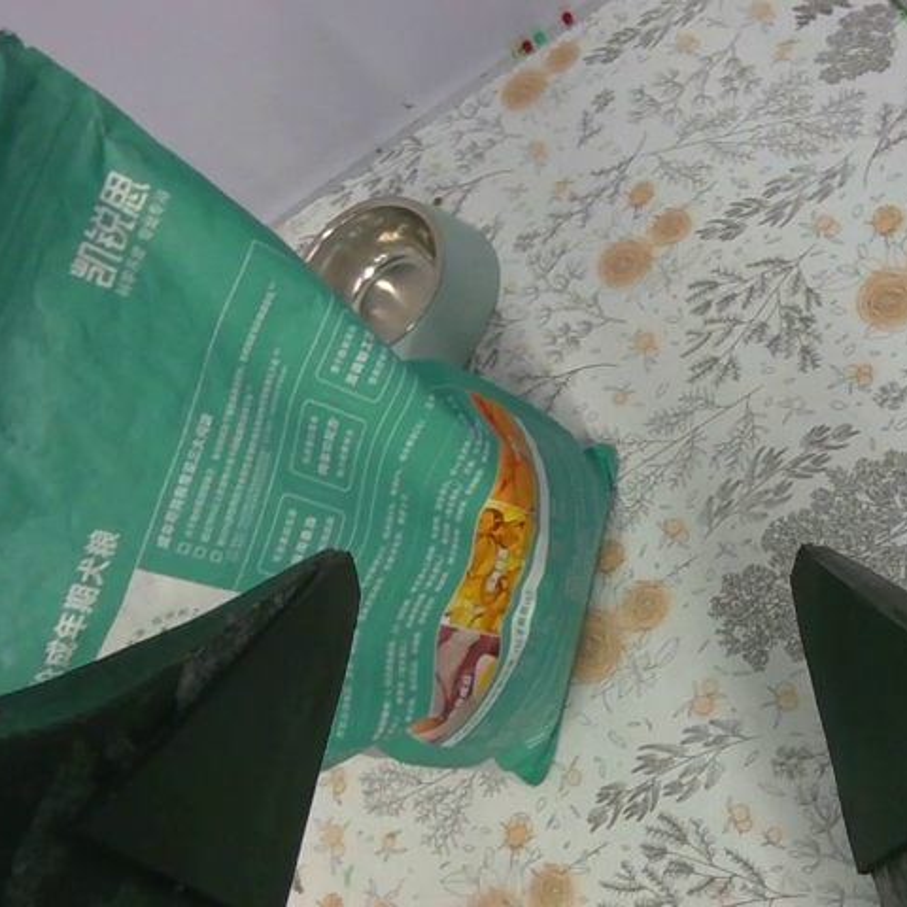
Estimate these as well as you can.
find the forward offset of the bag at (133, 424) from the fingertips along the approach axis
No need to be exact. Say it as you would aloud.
Ten centimetres

